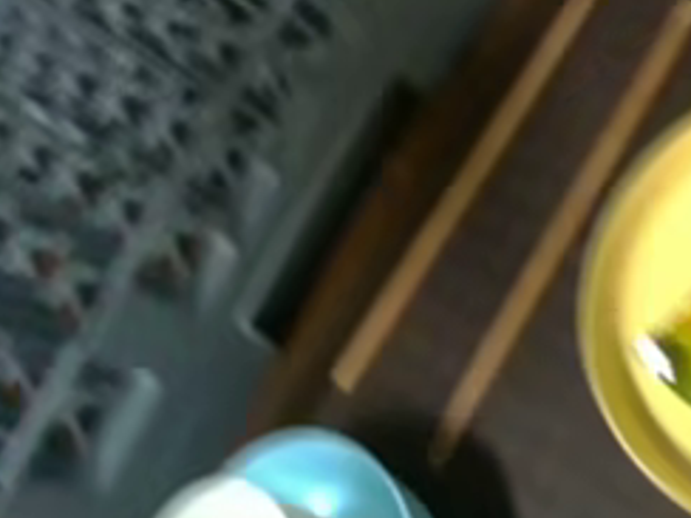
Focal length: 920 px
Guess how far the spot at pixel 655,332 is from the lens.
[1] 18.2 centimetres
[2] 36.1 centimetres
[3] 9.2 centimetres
2
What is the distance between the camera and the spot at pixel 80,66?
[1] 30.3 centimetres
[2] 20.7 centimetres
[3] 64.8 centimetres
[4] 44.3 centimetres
3
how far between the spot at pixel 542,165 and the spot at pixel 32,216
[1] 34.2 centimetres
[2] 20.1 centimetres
1
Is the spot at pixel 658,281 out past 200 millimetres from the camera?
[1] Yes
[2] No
1
